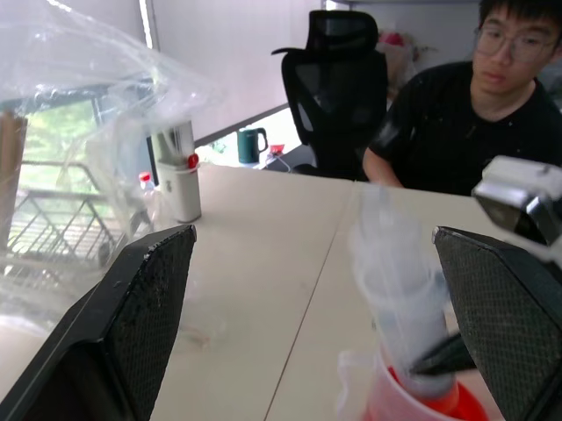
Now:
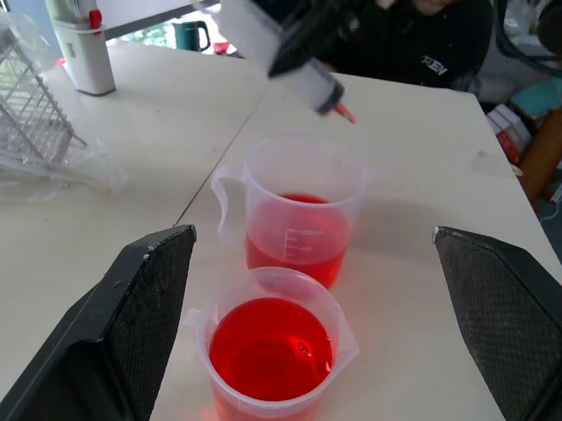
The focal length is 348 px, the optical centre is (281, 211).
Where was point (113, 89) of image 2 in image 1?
[200, 216]
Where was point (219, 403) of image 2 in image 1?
out of view
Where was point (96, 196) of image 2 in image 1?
[195, 346]
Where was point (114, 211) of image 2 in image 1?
[215, 366]
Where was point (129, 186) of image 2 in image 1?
[226, 333]
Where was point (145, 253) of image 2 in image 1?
on the gripper
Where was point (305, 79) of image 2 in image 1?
hidden
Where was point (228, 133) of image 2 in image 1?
[315, 265]
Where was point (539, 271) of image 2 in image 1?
on the gripper
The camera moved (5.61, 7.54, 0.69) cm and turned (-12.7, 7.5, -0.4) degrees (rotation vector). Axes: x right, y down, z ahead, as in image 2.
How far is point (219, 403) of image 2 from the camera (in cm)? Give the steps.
Same point in image 1: out of view, so can't triangulate
Estimated depth ≈ 19.2 cm
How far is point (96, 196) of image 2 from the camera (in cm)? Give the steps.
Same point in image 1: (195, 346)
Lens distortion: small
Without the rotation = (195, 346) rotated by (12.7, -7.5, 0.4) degrees = (151, 266)
Parallax in y = 266 - 196 = 70 px
Pixels from centre = 266 - 211 = 55 px
Depth = (focal length · move down - pixels from centre · move ahead) / parallax = (348 · 7.54 - 55 · 0.69) / 70 = (2623.92 - 37.95) / 70 = 2585.97 / 70 = 36.9 cm
